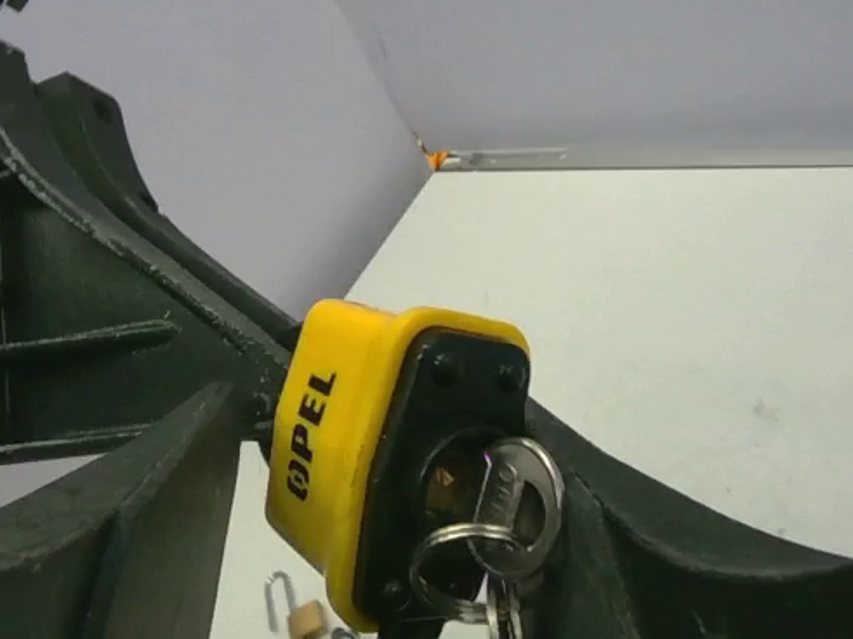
(1) What depth does the camera see the yellow padlock seen at 357,339 at (m)? Return JSON.
Solution: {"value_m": 0.12}
(2) Check: the silver key seen at 522,464 lies to the left of the end effector? Return JSON.
Solution: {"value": false}
